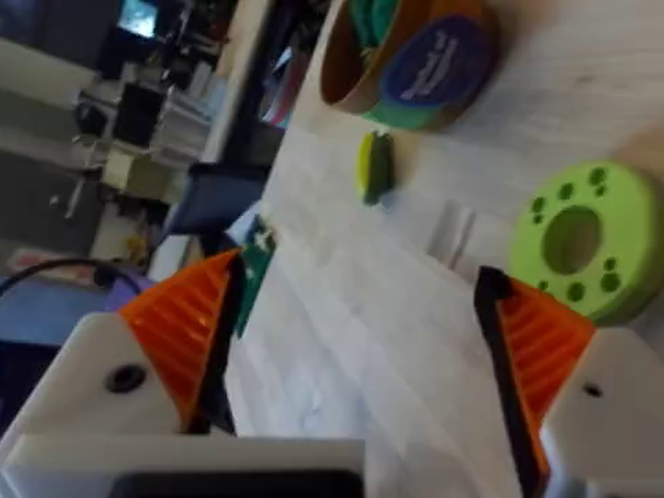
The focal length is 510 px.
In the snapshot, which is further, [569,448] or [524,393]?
[524,393]

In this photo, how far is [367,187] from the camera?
0.479 metres

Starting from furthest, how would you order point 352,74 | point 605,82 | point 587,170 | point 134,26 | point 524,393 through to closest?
point 134,26, point 352,74, point 605,82, point 587,170, point 524,393

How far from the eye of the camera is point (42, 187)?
5.881 metres

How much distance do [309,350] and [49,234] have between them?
20.257ft

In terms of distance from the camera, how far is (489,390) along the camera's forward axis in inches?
12.34

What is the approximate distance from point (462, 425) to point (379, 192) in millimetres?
234

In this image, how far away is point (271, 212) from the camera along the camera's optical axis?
2.724 ft

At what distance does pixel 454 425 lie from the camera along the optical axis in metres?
0.333

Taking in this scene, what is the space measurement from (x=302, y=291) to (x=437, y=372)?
0.290m

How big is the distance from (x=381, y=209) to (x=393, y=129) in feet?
0.288

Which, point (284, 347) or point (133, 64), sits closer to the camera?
point (284, 347)

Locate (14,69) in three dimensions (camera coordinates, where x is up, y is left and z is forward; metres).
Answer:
(1.976, 3.486, 5.693)

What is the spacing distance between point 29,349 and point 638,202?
1941 mm

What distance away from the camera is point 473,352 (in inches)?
13.11

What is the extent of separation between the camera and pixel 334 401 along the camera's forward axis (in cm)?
48.4

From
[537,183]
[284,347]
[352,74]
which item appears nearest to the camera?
[537,183]

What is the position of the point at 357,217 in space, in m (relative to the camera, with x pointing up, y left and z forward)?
(0.034, -0.028, 0.542)

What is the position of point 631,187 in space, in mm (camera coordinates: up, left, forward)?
(30, -144, 237)

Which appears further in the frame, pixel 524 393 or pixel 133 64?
pixel 133 64

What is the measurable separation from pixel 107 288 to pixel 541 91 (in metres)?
3.137

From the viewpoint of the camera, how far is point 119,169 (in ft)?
7.962

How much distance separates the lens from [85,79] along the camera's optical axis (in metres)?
5.938
